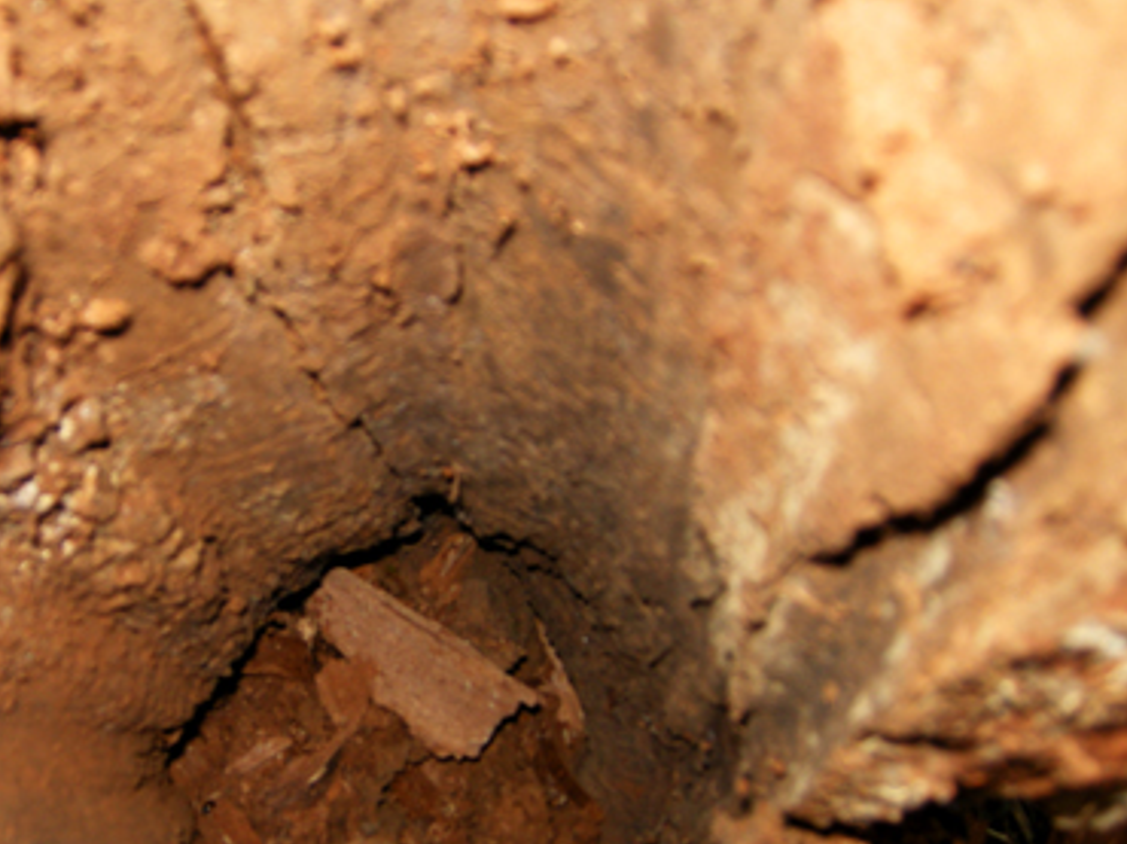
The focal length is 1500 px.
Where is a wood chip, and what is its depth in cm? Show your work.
Location: (418, 668)
Edge pixels: (321, 586), (494, 729)
Size in pixels = sqrt((494 - 321)^2 + (729 - 586)^2) = 224 px
True size ≈ 7.0 cm
Distance from the camera = focal length * true size / size in pixels = 1500 * 7.0 / 224 = 46.9 cm
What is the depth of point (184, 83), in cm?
30.9
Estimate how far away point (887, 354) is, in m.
0.258
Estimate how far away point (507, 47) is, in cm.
29.8
